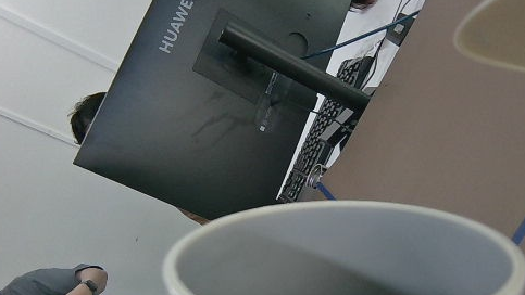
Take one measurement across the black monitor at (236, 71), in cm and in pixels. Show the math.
True size ≈ 31.4 cm
Edge pixels: (139, 29), (313, 104)
Apparent size = √((313 - 139)² + (104 - 29)²) = 189 px
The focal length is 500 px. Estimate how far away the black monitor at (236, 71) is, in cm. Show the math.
Distance from the camera = focal length × true size / apparent size = 500 × 31.4 / 189 = 83.1 cm
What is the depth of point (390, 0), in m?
1.138
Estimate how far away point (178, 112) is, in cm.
79.7
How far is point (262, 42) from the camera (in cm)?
77.8
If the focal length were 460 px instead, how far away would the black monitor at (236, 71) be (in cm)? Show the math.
Distance from the camera = focal length × true size / apparent size = 460 × 31.4 / 189 = 76.4 cm
